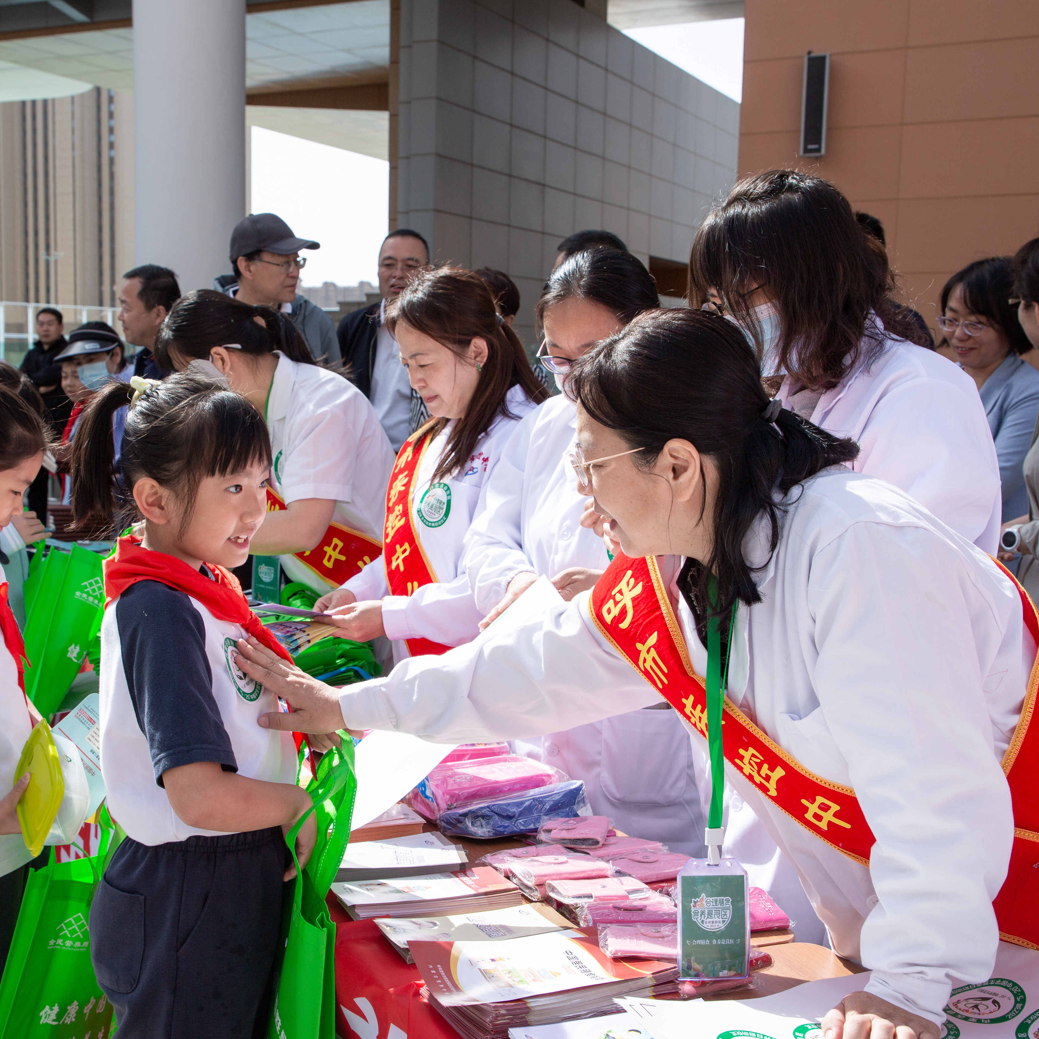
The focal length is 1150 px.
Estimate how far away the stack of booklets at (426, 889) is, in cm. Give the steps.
Opposite edges: (342, 903), (514, 884)
True size ≈ 25.8 cm
Size in pixels = sqrt((514 - 342)^2 + (903 - 884)^2) = 173 px
Depth = focal length * true size / size in pixels = 1150 * 25.8 / 173 = 171.5 cm
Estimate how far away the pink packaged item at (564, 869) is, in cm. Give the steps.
Opposite edges: (514, 880), (613, 868)
True size ≈ 15.0 cm
Size in pixels = sqrt((613 - 514)^2 + (880 - 868)^2) = 100 px
Depth = focal length * true size / size in pixels = 1150 * 15.0 / 100 = 172.5 cm
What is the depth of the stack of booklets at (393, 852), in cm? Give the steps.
Opposite edges: (338, 868), (465, 852)
True size ≈ 20.3 cm
Size in pixels = sqrt((465 - 338)^2 + (868 - 852)^2) = 128 px
Depth = focal length * true size / size in pixels = 1150 * 20.3 / 128 = 182.4 cm
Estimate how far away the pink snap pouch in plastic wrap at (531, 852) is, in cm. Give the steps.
Opposite edges: (482, 864), (562, 845)
True size ≈ 13.1 cm
Size in pixels = sqrt((562 - 482)^2 + (864 - 845)^2) = 82 px
Depth = focal length * true size / size in pixels = 1150 * 13.1 / 82 = 183.7 cm
